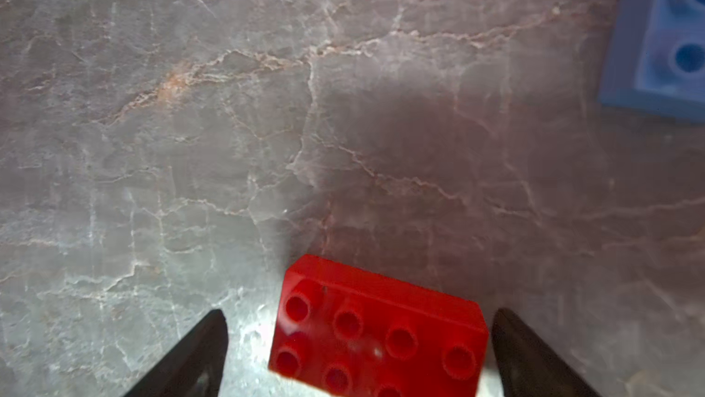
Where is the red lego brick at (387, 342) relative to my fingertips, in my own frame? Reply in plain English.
0.8 cm to the right, 0.2 cm down and 0.3 cm back.

